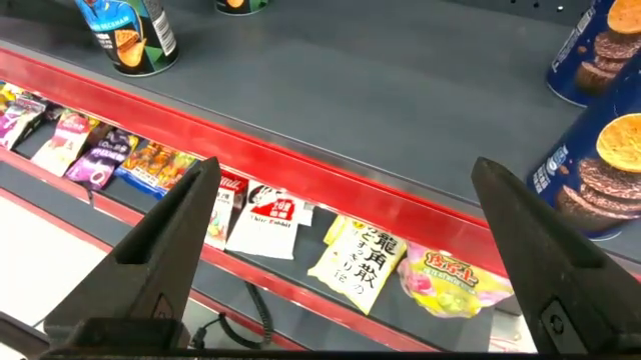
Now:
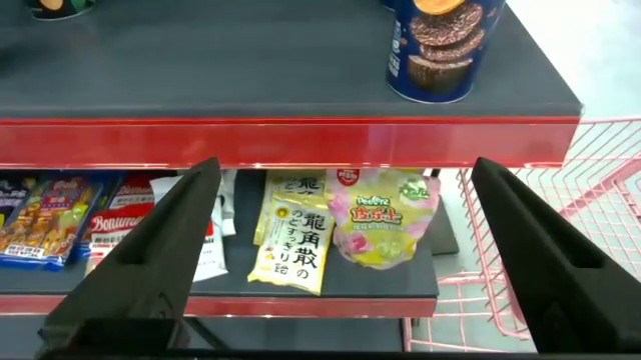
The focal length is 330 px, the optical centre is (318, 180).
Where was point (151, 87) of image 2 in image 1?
[295, 115]
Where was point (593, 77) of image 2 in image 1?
out of view
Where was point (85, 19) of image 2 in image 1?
[256, 18]
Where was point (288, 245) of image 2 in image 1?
[354, 257]
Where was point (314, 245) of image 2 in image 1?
[378, 266]
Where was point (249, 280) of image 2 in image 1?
[309, 274]
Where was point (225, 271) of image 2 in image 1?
[291, 257]
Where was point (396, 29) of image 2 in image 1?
[559, 151]
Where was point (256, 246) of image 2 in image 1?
[325, 245]
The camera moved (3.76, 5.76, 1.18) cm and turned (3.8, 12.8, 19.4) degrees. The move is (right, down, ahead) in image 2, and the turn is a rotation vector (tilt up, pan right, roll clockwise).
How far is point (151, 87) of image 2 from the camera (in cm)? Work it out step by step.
Same point in image 1: (295, 115)
Lens distortion: small
Corrected for the turn = (295, 115) rotated by (-3.8, -12.8, -19.4) degrees = (203, 159)
Disparity in y = 159 − 87 = 72 px
Pixels from centre = 159 − 180 = -21 px
Depth = (focal length × move down − pixels from centre × move ahead) ÷ disparity = (330 × 5.76 − (-21) × 1.18) ÷ 72 = (1900.8 − (-24.78)) ÷ 72 = 1925.58 ÷ 72 = 26.7 cm
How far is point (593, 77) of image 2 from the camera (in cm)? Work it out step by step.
Same point in image 1: out of view, so can't triangulate
Estimated depth ≈ 185.2 cm
